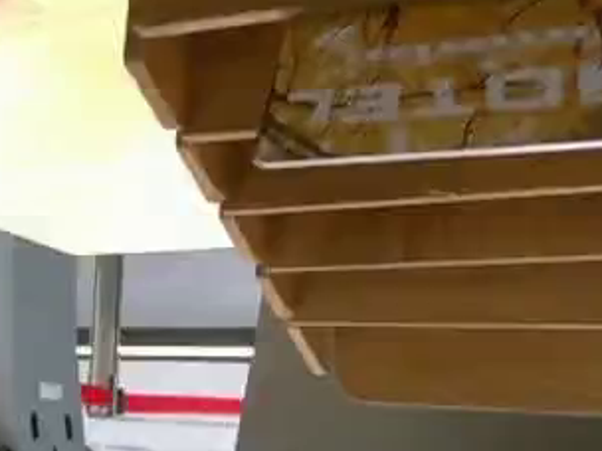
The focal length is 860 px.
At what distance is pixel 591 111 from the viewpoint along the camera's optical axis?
111 mm

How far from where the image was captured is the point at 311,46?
5.06 inches

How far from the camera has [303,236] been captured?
8.11 inches

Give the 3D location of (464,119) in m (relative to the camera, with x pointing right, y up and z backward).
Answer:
(0.019, 0.013, -0.114)

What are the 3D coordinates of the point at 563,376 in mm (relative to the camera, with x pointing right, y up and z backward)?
(64, -39, -235)

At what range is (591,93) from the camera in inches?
4.45

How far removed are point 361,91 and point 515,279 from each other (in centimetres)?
10.8

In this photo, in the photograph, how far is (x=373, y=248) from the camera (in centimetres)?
20.1

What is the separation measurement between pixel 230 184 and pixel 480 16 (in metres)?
0.070

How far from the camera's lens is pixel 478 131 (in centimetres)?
11.3

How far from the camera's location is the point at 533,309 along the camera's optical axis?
211 mm

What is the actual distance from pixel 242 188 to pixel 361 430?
0.225 metres

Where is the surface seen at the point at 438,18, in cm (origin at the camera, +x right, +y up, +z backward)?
(1.8, 2.8, -12.6)

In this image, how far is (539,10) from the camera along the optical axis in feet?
0.404

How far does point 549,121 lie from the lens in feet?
0.366
